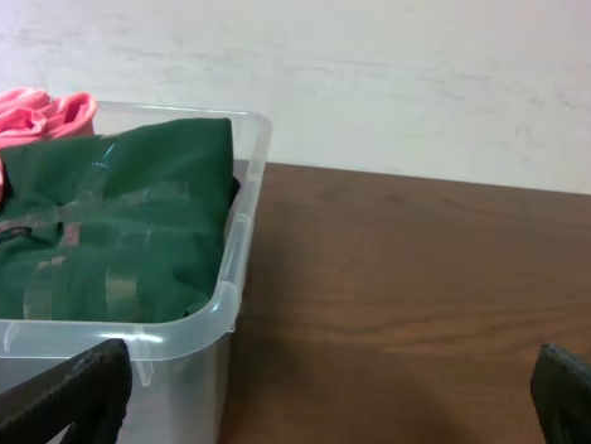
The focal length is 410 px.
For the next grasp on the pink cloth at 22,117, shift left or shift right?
left
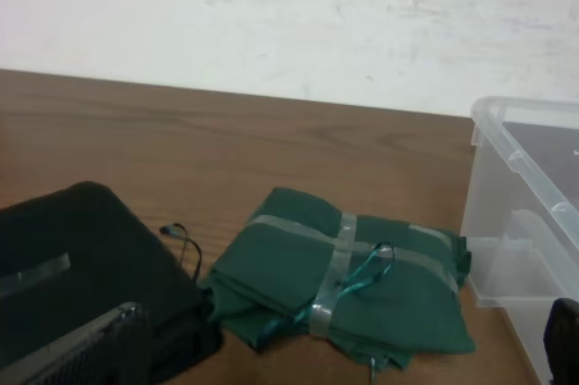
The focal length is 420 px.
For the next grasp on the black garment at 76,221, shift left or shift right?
left
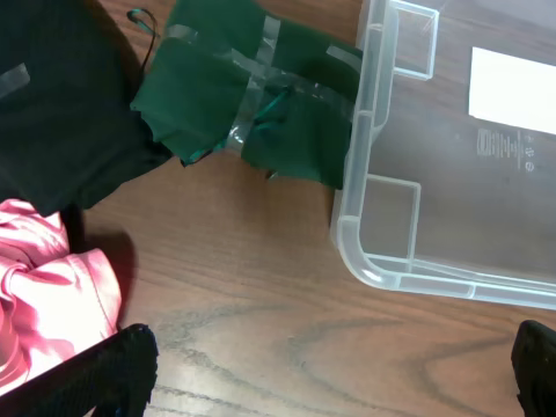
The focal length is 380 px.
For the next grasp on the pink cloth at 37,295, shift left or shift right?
left
